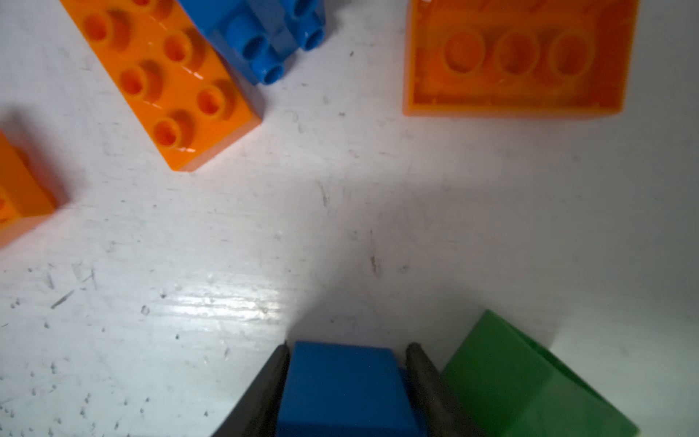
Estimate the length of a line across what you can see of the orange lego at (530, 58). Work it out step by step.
Real size ≈ 6.5 cm
Opposite edges: (405, 58), (629, 58)
Size in the image = 629 − 405 = 224 px
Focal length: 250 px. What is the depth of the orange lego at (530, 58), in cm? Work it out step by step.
Depth = focal length × real size ÷ size in the image = 250 × 6.5 ÷ 224 = 7.3 cm
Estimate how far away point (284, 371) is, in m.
0.084
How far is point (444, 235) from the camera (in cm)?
9.1
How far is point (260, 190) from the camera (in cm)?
8.9
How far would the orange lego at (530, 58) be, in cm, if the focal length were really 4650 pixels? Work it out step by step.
Depth = focal length × real size ÷ size in the image = 4650 × 6.5 ÷ 224 = 134.9 cm
